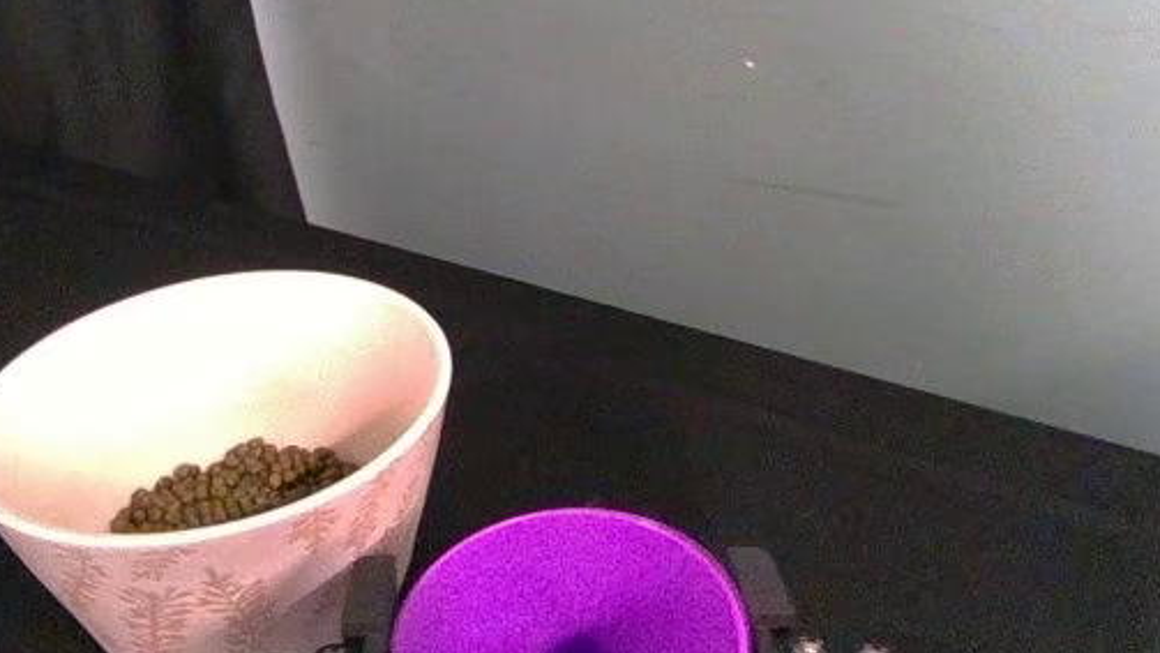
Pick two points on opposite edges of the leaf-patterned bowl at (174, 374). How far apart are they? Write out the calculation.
Actual size ≈ 12.8 cm
Edge pixels: (63, 602), (394, 294)
Size in the image = √((394 - 63)² + (602 - 294)²) = 452 px
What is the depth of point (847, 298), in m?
0.680
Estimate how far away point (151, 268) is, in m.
0.494
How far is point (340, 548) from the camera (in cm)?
22.1
